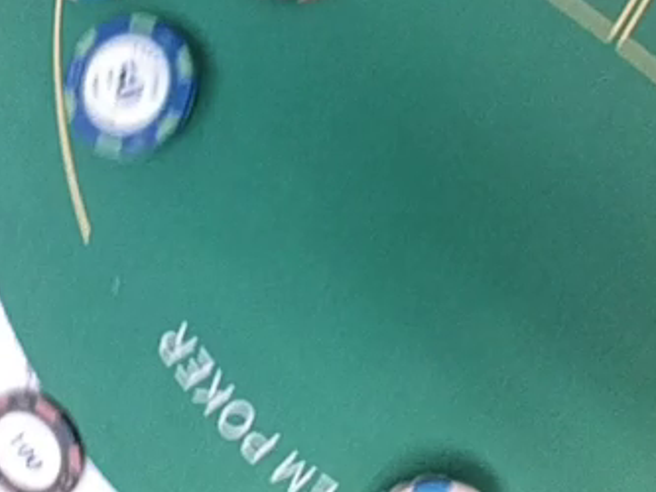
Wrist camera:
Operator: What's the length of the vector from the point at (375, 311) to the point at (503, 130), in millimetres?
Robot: The Euclidean distance from the point at (375, 311) to the point at (503, 130) measures 65 millimeters.
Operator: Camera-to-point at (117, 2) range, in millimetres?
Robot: Looking through the camera, the point at (117, 2) is about 195 millimeters away.
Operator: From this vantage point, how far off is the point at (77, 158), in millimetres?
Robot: The distance from the camera to the point at (77, 158) is 197 millimeters.
